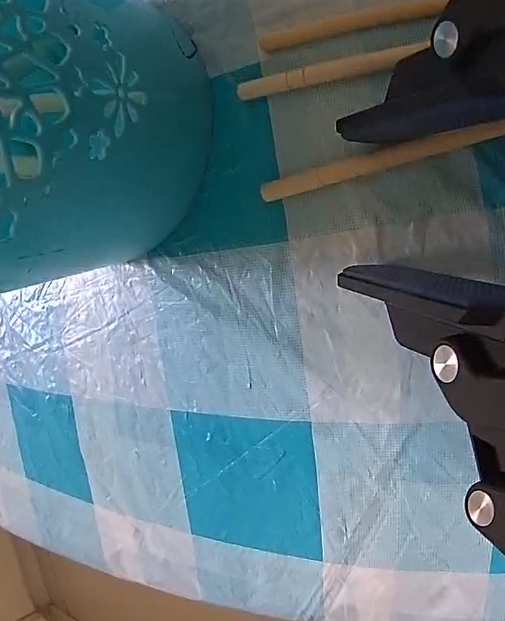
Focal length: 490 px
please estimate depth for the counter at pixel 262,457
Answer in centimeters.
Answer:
Around 15.8 centimeters.
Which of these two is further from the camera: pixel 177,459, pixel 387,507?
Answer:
Pixel 177,459.
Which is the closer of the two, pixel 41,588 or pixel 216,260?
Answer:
Pixel 216,260.
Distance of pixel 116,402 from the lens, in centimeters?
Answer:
Around 18.9 centimeters.
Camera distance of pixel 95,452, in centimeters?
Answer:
Around 20.2 centimeters.
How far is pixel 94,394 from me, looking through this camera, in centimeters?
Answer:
Around 19.4 centimeters.
